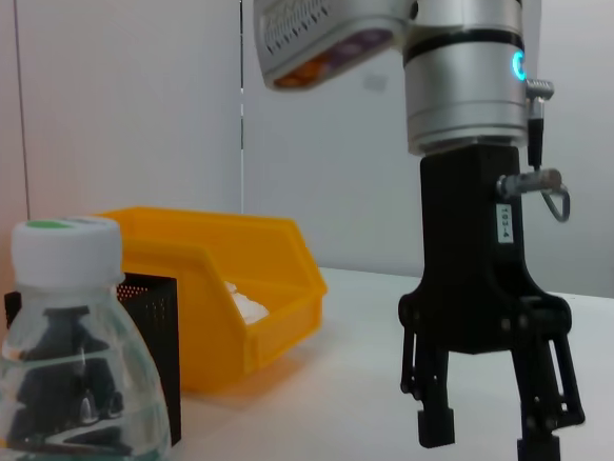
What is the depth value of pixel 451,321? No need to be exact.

Roughly 0.28 m from the viewpoint.

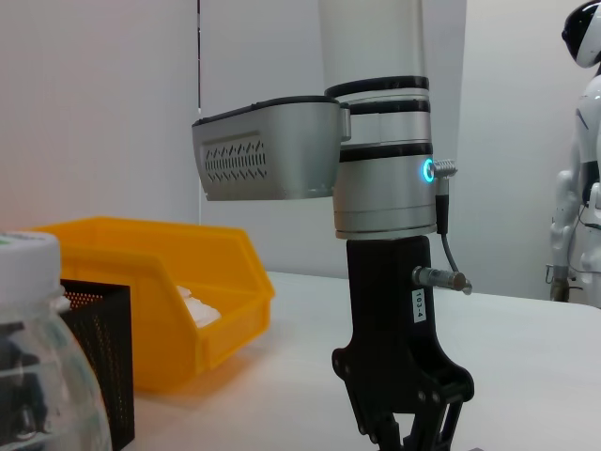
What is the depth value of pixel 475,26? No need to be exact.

Roughly 2.32 m from the viewpoint.

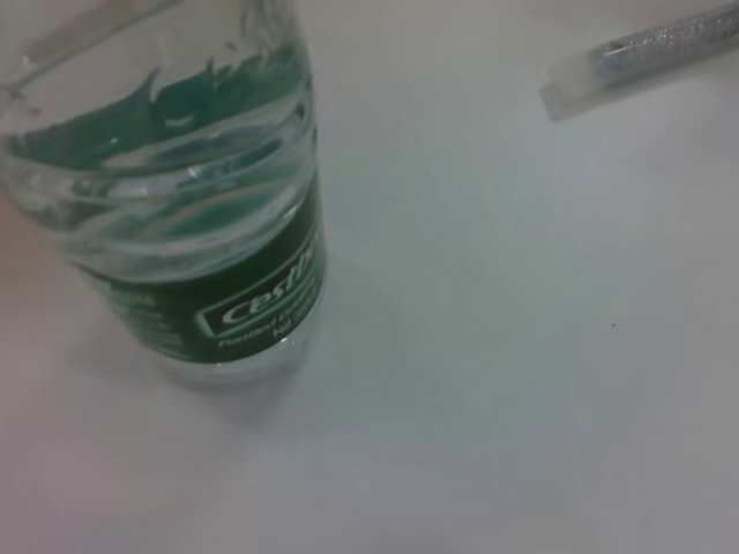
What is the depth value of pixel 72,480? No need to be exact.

Roughly 0.20 m from the viewpoint.

